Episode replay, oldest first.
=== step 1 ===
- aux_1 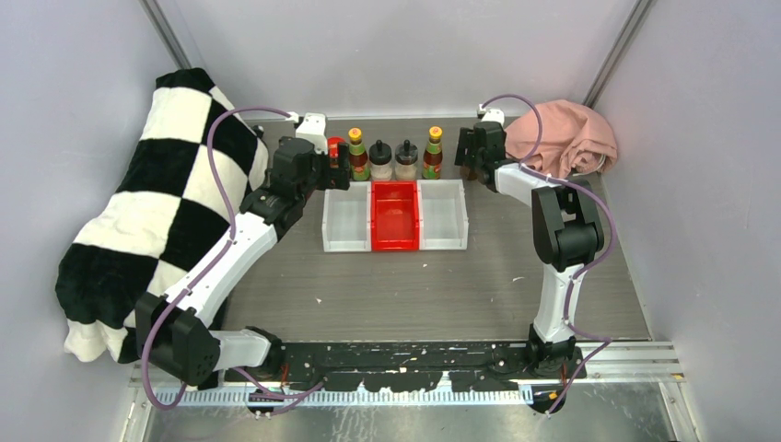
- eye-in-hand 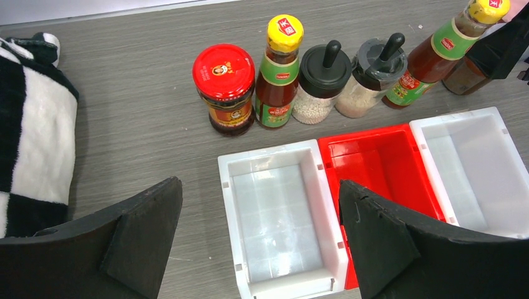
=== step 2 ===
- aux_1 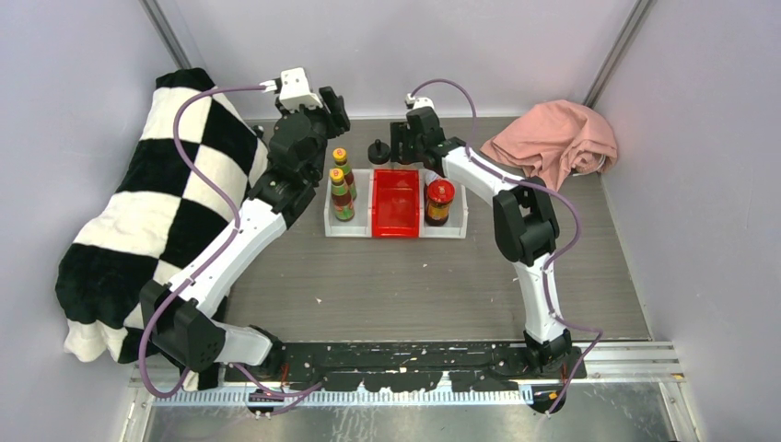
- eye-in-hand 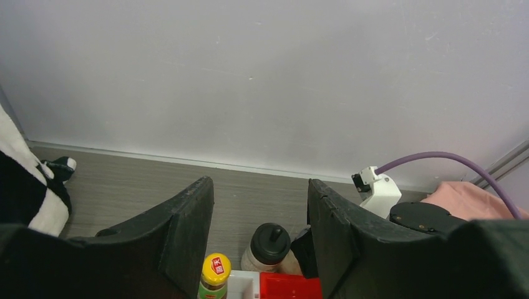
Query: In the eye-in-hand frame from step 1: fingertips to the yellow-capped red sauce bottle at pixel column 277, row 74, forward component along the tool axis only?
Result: The yellow-capped red sauce bottle at pixel column 277, row 74: 0.15 meters.
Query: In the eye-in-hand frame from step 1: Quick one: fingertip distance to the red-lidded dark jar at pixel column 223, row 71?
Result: Something like 0.17 meters.
